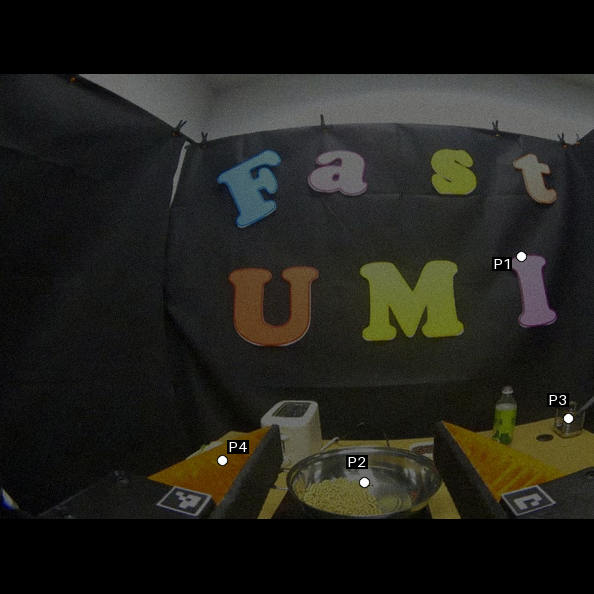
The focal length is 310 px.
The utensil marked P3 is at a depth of 19.9 inches.
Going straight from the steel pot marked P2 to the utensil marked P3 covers 24.3 inches.
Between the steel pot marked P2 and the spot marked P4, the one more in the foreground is the spot marked P4.
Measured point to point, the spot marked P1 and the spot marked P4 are 45.5 inches apart.
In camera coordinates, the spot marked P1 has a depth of 33.8 inches.
